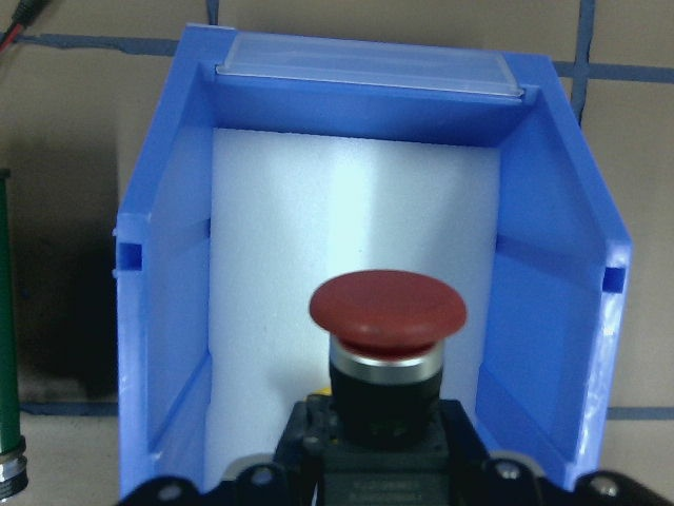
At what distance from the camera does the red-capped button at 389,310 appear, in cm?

12.2 centimeters

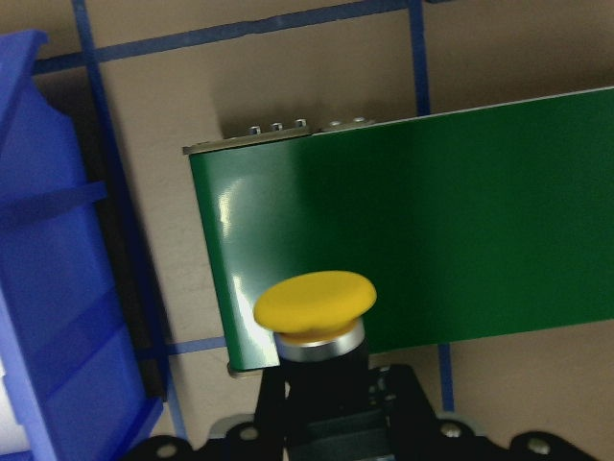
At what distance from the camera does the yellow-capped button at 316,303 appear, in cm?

14.6 centimeters

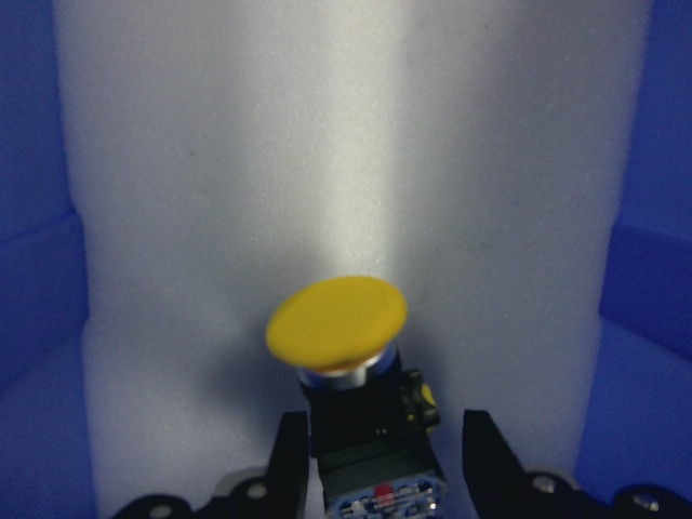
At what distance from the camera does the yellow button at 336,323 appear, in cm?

14.3 centimeters

